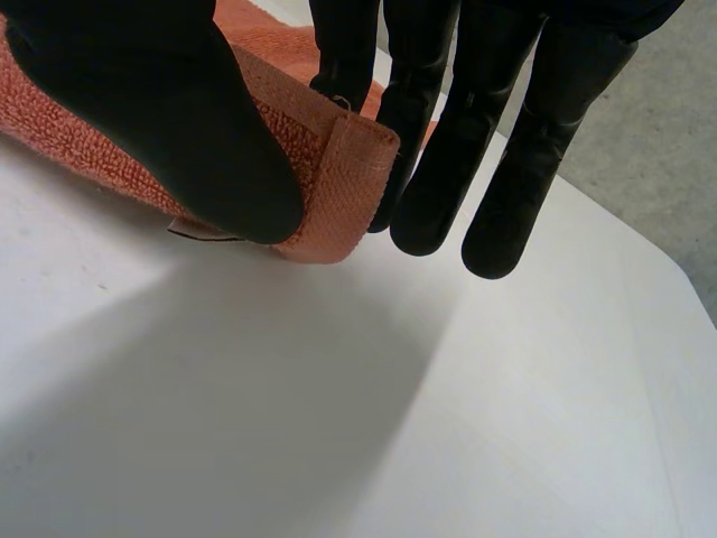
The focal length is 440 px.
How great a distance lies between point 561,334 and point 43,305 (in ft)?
0.772

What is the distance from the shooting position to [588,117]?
22.73 inches

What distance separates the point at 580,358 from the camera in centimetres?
23.5

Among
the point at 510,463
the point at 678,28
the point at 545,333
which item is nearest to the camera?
the point at 510,463

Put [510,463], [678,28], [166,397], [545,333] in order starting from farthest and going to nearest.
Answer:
[678,28] → [545,333] → [510,463] → [166,397]

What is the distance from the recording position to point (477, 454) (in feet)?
0.503

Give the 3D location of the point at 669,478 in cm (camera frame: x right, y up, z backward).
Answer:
(14.4, -9.7, -20.0)

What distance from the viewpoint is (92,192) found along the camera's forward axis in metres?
0.148

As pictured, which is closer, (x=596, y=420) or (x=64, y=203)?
(x=64, y=203)

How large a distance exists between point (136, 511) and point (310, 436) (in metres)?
0.047

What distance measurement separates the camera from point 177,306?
0.134 metres

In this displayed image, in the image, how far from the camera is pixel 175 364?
12.2 centimetres

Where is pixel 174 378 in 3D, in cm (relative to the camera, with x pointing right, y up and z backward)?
(-4.9, -3.1, -11.9)

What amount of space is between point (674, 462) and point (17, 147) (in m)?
0.307

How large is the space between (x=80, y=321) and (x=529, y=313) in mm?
211

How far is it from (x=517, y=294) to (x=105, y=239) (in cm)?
20.5

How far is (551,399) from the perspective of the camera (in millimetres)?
195

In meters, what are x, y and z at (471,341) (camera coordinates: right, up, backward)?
(0.052, -0.034, -0.197)

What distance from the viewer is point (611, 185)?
1.963 feet

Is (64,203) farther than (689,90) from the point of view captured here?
No

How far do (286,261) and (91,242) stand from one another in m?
0.066

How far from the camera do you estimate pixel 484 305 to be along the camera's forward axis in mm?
224

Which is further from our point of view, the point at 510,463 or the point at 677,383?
the point at 677,383
